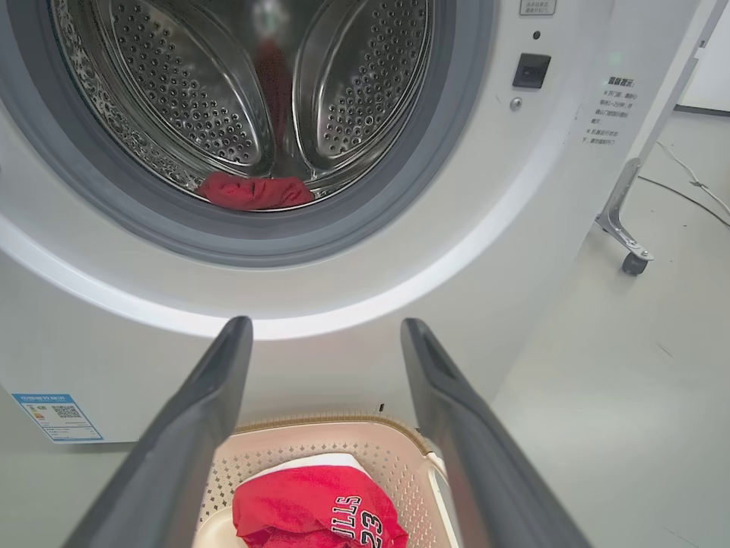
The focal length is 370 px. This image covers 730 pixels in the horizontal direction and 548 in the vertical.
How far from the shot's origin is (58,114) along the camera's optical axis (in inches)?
10.20

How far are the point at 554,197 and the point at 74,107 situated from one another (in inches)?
15.04

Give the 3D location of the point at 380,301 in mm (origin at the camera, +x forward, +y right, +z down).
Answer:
(367, 15, 28)

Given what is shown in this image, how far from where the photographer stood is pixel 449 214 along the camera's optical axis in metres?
0.327

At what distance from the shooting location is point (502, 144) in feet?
0.975

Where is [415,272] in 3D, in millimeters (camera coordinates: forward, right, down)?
(352, 47, -1)

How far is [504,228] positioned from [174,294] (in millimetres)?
309

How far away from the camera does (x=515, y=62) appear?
0.873 ft

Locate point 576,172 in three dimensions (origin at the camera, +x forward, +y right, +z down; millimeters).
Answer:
(299, 162, -78)

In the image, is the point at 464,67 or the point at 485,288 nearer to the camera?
the point at 464,67

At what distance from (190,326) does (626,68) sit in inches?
16.08

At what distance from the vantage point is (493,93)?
278 millimetres

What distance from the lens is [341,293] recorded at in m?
0.366

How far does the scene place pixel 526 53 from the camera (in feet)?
0.862

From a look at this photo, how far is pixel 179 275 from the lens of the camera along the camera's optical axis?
0.339 m

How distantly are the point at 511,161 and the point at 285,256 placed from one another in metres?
0.206

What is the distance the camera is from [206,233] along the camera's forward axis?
328 mm

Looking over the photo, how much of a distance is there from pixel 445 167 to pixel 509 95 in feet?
0.213

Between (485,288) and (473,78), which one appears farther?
(485,288)

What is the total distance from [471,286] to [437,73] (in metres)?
0.188
